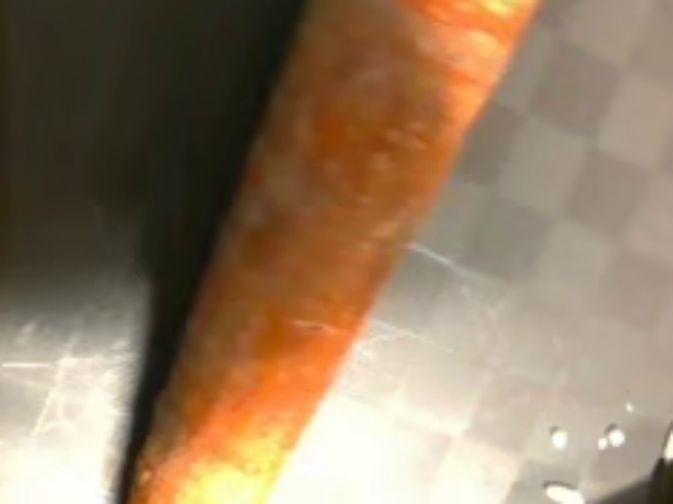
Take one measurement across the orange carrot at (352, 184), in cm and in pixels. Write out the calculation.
Real span ≈ 2.2 cm
Edges: (257, 144), (423, 214)
Span in pixels = √((423 - 257)² + (214 - 144)²) = 180 px
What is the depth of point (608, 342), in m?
0.149
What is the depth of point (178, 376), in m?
0.123
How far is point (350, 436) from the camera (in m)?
0.143
